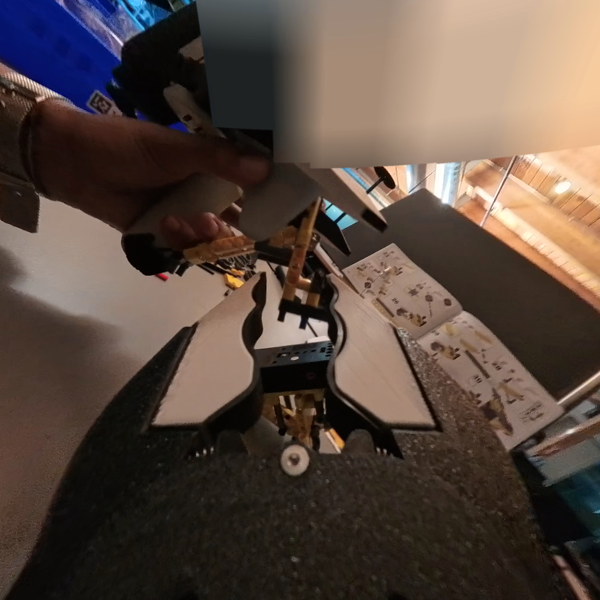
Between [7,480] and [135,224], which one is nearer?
[7,480]

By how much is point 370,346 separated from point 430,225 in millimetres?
536

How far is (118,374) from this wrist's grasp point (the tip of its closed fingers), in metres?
0.14

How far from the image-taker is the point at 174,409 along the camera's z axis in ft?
0.22

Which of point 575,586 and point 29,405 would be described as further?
point 575,586

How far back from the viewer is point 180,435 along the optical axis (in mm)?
60

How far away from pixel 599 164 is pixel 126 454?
401.7 centimetres

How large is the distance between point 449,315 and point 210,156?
43.7 cm

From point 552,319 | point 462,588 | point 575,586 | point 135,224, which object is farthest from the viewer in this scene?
point 575,586

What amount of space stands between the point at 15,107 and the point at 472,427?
235 millimetres

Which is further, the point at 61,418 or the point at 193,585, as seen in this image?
the point at 61,418

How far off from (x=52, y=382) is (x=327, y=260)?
0.45 meters

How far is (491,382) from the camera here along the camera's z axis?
37.6 cm

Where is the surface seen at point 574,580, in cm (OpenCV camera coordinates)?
(209.6, 214.6, 192.4)

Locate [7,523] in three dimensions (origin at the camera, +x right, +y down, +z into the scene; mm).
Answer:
(-118, 90, 102)

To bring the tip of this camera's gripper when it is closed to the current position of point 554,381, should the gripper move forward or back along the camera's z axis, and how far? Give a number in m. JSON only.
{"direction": "forward", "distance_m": 0.215}

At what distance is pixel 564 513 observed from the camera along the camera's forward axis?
259.1 centimetres

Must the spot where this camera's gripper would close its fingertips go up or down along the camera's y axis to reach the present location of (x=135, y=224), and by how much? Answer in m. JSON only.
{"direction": "up", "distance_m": 0.035}

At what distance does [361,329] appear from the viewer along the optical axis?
93mm

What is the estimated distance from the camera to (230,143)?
138 mm

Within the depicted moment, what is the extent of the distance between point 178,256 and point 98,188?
0.187 feet

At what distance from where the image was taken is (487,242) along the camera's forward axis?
483mm

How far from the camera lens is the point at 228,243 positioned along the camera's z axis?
0.526 ft

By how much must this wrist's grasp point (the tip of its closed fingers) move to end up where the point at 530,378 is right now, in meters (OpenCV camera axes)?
(0.340, 0.131, 0.219)

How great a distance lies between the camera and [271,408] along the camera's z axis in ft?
0.77

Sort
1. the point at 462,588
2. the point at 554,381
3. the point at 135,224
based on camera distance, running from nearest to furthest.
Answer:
the point at 462,588 → the point at 135,224 → the point at 554,381

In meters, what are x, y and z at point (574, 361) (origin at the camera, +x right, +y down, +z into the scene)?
(0.409, 0.091, 0.375)
